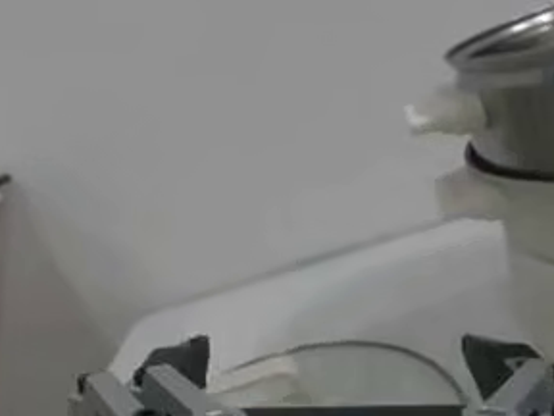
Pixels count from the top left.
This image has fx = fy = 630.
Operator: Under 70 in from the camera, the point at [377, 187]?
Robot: Yes.
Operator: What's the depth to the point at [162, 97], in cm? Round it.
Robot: 74 cm.
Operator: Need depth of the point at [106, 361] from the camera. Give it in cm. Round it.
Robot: 85 cm.
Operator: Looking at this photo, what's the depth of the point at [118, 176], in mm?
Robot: 775 mm.
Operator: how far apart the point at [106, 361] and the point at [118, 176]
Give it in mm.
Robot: 255 mm.
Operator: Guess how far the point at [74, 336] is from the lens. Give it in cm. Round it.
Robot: 84 cm.
